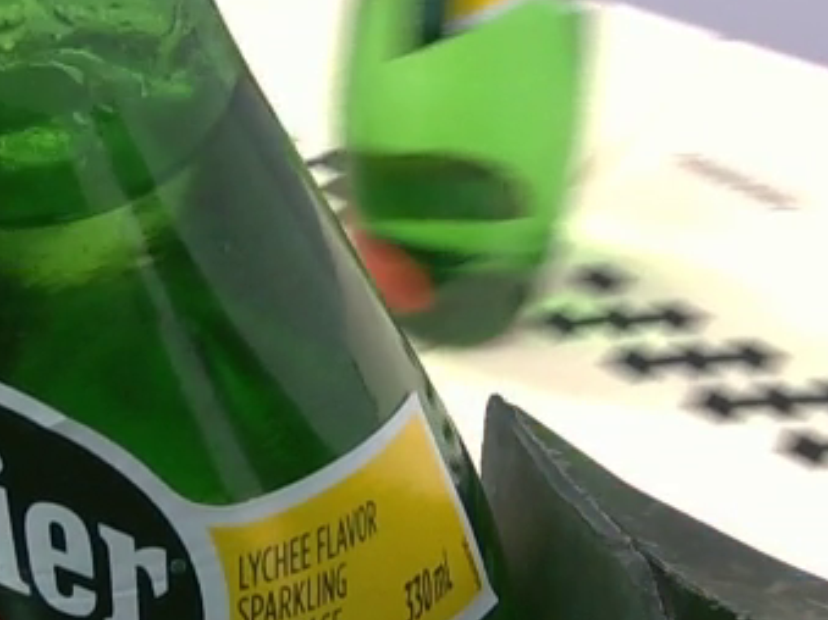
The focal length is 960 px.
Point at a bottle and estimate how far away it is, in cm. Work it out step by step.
Pixel: (467, 25)
Edges: (352, 19), (586, 40)
Span in pixels = √((586 − 352)² + (40 − 19)²) = 235 px
Actual span ≈ 5.5 cm
Depth = focal length × actual span ÷ span in pixels = 960 × 5.5 ÷ 235 = 22.5 cm
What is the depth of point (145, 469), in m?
0.067
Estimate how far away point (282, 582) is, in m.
0.072
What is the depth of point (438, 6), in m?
0.214
